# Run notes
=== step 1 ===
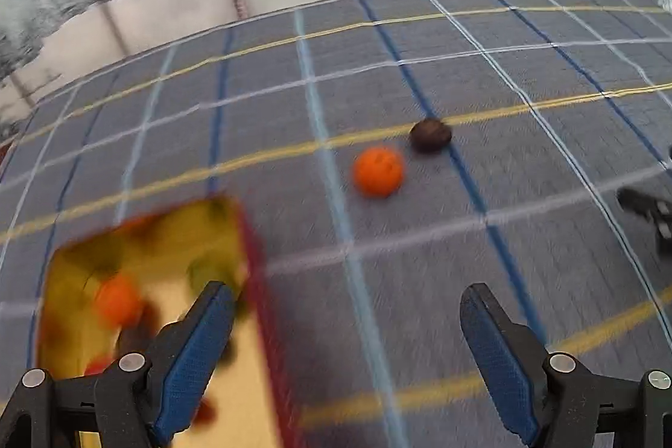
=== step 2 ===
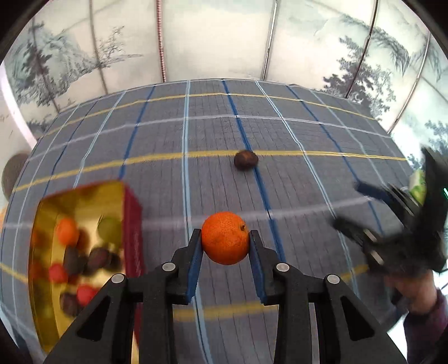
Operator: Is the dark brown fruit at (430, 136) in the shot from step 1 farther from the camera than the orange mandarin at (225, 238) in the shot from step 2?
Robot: Yes
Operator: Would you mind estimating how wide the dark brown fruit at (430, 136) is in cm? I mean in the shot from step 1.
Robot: 4cm
